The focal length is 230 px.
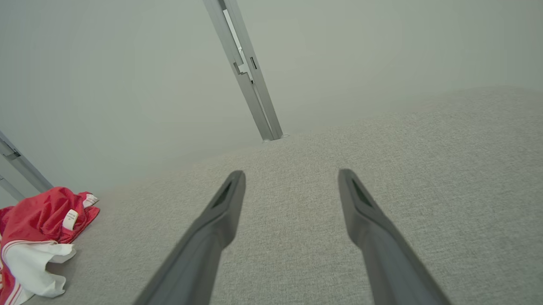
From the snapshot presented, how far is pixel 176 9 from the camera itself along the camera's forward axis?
0.642 metres

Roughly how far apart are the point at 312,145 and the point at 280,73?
14.84 inches

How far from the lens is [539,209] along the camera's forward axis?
0.185m

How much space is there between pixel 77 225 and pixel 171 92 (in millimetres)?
468

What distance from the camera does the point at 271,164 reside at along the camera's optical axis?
39.0 cm

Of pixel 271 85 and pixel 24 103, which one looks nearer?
pixel 271 85

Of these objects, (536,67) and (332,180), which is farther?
(536,67)

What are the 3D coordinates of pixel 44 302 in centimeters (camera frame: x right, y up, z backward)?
(-30.3, -19.9, -30.1)

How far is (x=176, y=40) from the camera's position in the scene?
0.681 m

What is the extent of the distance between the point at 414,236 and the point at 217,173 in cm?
32.1

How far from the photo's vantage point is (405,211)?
22.8 centimetres

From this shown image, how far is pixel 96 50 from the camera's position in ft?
2.337

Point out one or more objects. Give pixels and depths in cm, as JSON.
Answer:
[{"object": "garment", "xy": [27, 239], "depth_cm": 35.6}]

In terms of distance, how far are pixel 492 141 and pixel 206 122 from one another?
28.72 inches

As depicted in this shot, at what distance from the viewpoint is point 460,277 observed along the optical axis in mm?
167

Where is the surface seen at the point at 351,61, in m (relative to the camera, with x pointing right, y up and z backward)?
(0.231, 0.263, -0.666)

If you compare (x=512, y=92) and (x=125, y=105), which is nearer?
(x=512, y=92)

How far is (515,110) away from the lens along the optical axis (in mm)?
309
